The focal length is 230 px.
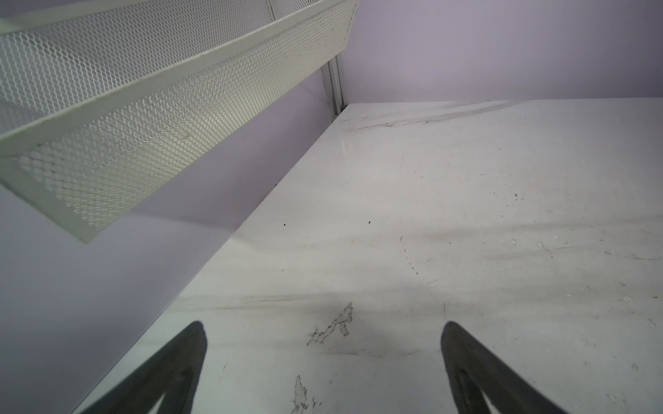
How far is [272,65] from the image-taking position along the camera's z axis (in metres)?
0.19

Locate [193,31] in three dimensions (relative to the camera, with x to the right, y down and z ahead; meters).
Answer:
(-0.138, -0.169, 0.244)

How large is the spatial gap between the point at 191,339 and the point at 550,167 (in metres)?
0.36

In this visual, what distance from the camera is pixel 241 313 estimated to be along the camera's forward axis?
22.6 cm

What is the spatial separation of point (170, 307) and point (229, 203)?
142 millimetres

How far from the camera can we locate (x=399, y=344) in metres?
0.18

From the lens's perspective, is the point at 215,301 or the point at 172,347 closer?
the point at 172,347

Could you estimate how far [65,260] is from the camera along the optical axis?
21.4cm

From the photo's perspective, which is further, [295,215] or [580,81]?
[580,81]

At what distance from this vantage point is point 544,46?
340mm

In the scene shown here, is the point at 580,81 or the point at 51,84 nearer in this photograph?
the point at 51,84

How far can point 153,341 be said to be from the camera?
22.8cm

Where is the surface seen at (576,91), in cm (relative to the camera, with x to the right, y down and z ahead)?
(38.0, -15.8, 35.2)

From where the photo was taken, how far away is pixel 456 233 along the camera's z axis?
23.1cm

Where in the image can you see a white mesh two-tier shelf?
(144, 118)

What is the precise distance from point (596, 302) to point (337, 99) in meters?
0.50

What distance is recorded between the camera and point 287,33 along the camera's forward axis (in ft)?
0.59

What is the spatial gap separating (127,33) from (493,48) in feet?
1.56
